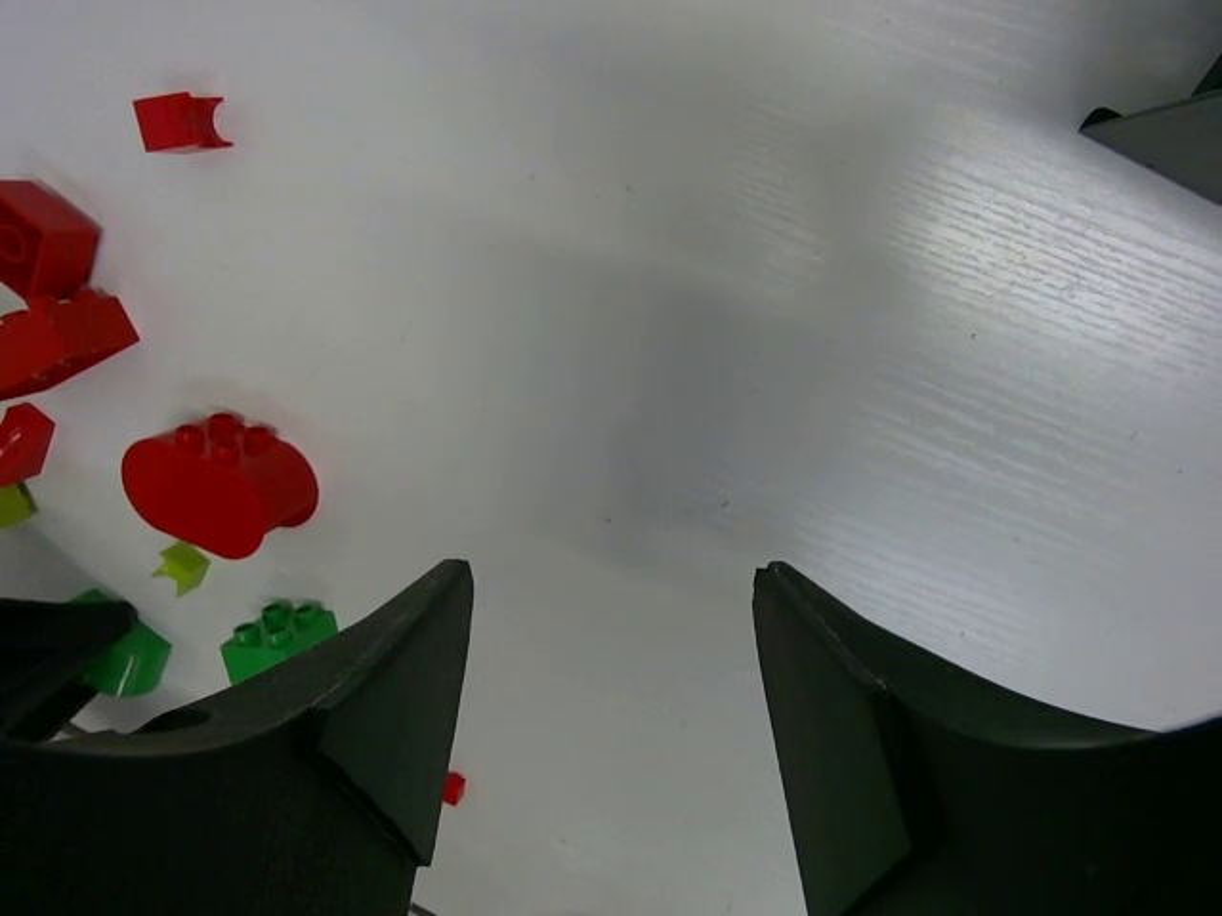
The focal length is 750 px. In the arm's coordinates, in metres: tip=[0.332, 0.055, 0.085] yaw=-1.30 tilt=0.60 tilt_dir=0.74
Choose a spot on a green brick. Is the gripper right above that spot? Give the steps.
Green brick: pixel (287, 628)
Going straight down, the gripper lands at: (709, 434)
Error right in the picture ≈ -0.165 m
Error up in the picture ≈ -0.089 m
Picture right, in the arm's axes = (cos(yaw), sin(yaw)) = (cos(-1.30), sin(-1.30)) = (0.267, -0.964)
Picture up, in the arm's axes = (-sin(yaw), cos(yaw)) = (0.964, 0.267)
Move = error right × picture right + error up × picture up = -0.165 × (0.267, -0.964) + (-0.089) × (0.964, 0.267) = (-0.130, 0.135) m
Target = tip + move = (0.332, 0.055) + (-0.130, 0.135) = (0.202, 0.190) m
Length of the move = √((-0.130)² + 0.135²) = 0.187 m
Lined up (within 0.02 m)? 0.187 ≥ 0.02, so no
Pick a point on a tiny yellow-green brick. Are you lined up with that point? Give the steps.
Tiny yellow-green brick: pixel (184, 563)
Going straight down, the gripper lands at: (709, 434)
Error right in the picture ≈ -0.223 m
Error up in the picture ≈ -0.073 m
Picture right, in the arm's axes = (cos(yaw), sin(yaw)) = (cos(-1.30), sin(-1.30)) = (0.267, -0.964)
Picture up, in the arm's axes = (-sin(yaw), cos(yaw)) = (0.964, 0.267)
Move = error right × picture right + error up × picture up = -0.223 × (0.267, -0.964) + (-0.073) × (0.964, 0.267) = (-0.130, 0.195) m
Target = tip + move = (0.332, 0.055) + (-0.130, 0.195) = (0.202, 0.250) m
Length of the move = √((-0.130)² + 0.195²) = 0.234 m
Lined up (within 0.02 m)? 0.234 ≥ 0.02, so no
